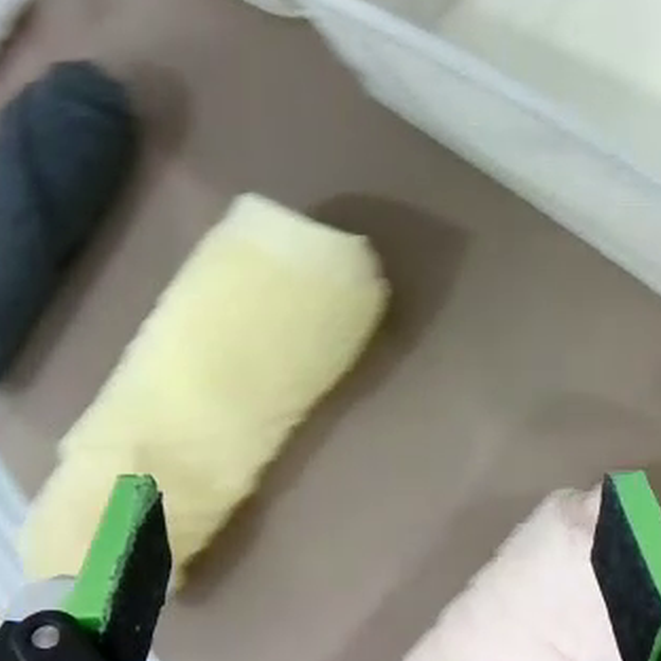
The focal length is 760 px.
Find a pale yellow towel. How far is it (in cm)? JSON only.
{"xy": [272, 308], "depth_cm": 30.1}
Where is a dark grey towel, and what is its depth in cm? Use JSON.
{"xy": [45, 181], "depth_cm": 36.8}
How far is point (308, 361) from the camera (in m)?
0.312
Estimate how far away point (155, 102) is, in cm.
42.7
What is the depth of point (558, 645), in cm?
24.3
